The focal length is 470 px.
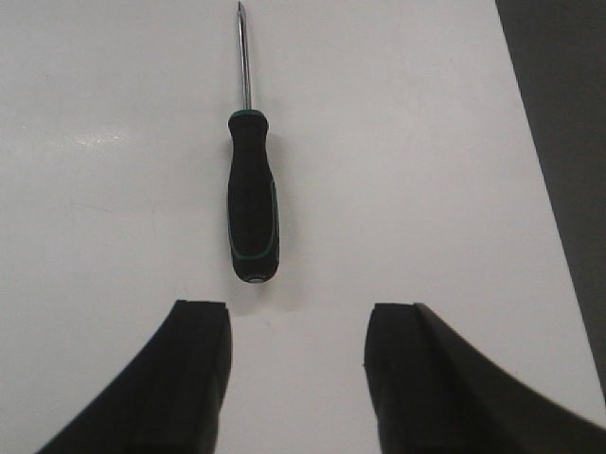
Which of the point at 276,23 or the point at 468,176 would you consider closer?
the point at 468,176

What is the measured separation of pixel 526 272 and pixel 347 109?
156 millimetres

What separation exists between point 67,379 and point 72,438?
22.8cm

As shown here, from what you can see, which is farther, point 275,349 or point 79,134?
point 79,134

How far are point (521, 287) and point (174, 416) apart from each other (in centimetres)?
25.7

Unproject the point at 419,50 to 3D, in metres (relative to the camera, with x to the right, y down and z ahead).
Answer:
(0.085, -0.116, 0.338)

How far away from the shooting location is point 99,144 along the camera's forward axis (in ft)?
1.036

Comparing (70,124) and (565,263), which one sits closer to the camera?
(565,263)

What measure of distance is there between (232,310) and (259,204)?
0.216 feet

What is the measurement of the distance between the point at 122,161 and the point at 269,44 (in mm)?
133

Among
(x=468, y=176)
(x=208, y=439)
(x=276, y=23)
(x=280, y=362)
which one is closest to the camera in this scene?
(x=208, y=439)

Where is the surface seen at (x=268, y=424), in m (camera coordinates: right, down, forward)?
(-0.018, 0.117, 0.258)

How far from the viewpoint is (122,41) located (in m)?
0.344

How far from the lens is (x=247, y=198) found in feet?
0.895

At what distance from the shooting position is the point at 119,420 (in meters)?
0.074

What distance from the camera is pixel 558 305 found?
0.278 m

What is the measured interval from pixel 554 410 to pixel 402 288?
0.692ft

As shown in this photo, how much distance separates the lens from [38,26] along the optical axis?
34.9 centimetres

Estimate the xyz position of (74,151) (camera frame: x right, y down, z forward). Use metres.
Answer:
(-0.151, -0.039, 0.314)

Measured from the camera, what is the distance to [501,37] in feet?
1.158

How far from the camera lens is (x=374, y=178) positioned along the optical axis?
30.7 cm

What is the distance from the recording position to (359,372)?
0.892 feet

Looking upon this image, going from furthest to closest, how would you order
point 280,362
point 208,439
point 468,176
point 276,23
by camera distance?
point 276,23, point 468,176, point 280,362, point 208,439
